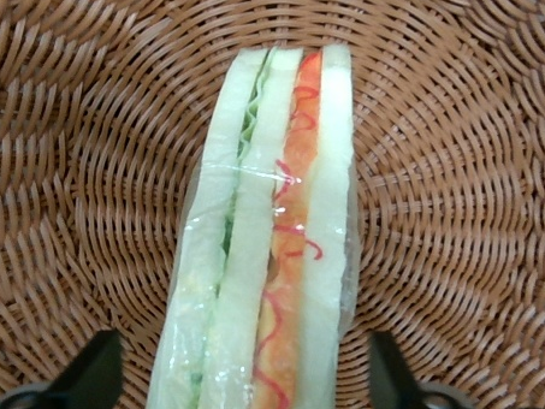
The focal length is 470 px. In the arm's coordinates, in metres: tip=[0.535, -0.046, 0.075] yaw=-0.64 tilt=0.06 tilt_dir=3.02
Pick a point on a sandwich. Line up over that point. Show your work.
Sandwich: at (268, 284)
Going straight down, the gripper lands at: (249, 343)
Offset right in the picture ≈ 0.009 m
Offset up in the picture ≈ 0.032 m
Picture right, in the arm's axes = (cos(yaw), sin(yaw)) = (cos(-0.64), sin(-0.64)) = (0.802, -0.597)
Picture up, in the arm's axes = (-sin(yaw), cos(yaw)) = (0.597, 0.802)
Move = offset right × picture right + offset up × picture up = 0.009 × (0.802, -0.597) + 0.032 × (0.597, 0.802) = (0.026, 0.020) m
New position = tip + move = (0.535, -0.046) + (0.026, 0.020) = (0.561, -0.026) m
Distance to move = √(0.026² + 0.020²) = 0.033 m
Lined up before moving (within 0.02 m)? 0.033 ≥ 0.02, so no
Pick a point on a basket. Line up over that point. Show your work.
Basket: at (521, 140)
Going straight down, the gripper lands at: (249, 343)
Offset right in the picture ≈ 0.115 m
Offset up in the picture ≈ 0.066 m
Picture right, in the arm's axes = (cos(yaw), sin(yaw)) = (cos(-0.64), sin(-0.64)) = (0.802, -0.597)
Picture up, in the arm's axes = (-sin(yaw), cos(yaw)) = (0.597, 0.802)
Move = offset right × picture right + offset up × picture up = 0.115 × (0.802, -0.597) + 0.066 × (0.597, 0.802) = (0.132, -0.016) m
New position = tip + move = (0.535, -0.046) + (0.132, -0.016) = (0.667, -0.062) m
Distance to move = √(0.132² + (-0.016)²) = 0.133 m
Lined up before moving (within 0.02 m)? 0.133 ≥ 0.02, so no
